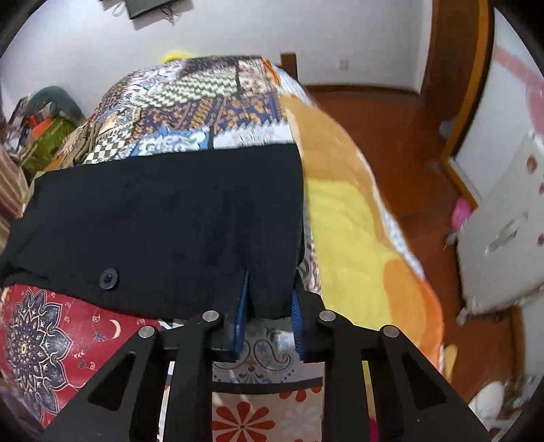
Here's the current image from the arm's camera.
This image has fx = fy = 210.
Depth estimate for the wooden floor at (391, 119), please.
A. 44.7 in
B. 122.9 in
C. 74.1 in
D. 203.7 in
A.
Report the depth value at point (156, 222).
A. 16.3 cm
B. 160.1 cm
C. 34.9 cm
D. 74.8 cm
A.
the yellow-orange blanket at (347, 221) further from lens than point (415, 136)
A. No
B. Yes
A.
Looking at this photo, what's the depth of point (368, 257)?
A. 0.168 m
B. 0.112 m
A.
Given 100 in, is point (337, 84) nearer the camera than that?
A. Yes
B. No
A.
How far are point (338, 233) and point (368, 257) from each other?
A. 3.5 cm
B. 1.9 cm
A.
